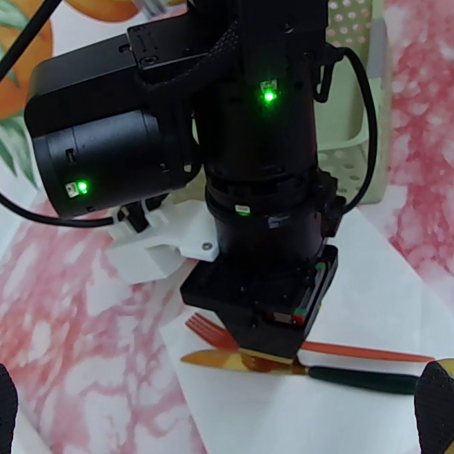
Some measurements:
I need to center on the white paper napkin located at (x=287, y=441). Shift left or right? Hmm, right.
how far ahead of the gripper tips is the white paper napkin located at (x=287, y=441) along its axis About 9.3 centimeters.
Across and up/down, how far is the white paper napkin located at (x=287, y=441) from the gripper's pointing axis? It's 6.0 centimeters to the right and 20.9 centimeters down.
